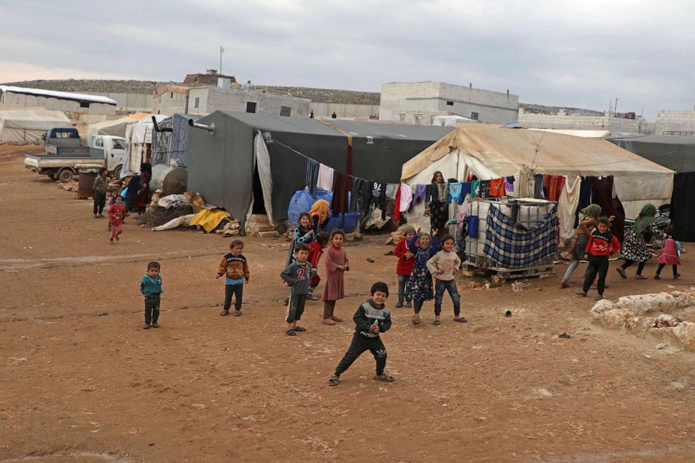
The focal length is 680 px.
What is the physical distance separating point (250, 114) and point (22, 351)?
41.0ft

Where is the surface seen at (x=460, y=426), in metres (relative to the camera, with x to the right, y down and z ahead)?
(0.97, 1.67, 5.83)

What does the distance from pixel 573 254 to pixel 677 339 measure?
3.84 metres

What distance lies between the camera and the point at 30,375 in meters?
6.97

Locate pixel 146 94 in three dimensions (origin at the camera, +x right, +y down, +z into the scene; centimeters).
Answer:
(-2091, -1430, 7081)

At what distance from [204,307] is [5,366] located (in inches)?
134

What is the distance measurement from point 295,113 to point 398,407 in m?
32.7

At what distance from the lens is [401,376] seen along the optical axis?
23.3 ft

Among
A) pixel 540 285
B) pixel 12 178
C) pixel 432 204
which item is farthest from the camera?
pixel 12 178

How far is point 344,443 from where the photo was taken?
17.9 ft

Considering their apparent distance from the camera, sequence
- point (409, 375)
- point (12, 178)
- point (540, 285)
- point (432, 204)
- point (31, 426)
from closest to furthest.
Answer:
1. point (31, 426)
2. point (409, 375)
3. point (540, 285)
4. point (432, 204)
5. point (12, 178)

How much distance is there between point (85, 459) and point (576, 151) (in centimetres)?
1511

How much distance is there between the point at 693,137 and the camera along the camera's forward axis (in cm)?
2166

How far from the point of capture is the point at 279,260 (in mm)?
14438

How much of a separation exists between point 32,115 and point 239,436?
44.2 metres

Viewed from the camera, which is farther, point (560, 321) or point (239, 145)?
point (239, 145)

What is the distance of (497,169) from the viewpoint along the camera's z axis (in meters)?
15.0

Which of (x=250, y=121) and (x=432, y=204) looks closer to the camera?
(x=432, y=204)

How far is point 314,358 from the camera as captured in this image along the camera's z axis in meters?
7.70

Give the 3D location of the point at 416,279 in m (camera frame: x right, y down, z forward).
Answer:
(0.94, 0.66, 9.25)

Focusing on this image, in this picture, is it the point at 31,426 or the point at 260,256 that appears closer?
the point at 31,426

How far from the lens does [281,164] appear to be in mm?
17859

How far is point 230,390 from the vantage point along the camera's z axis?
21.7 feet
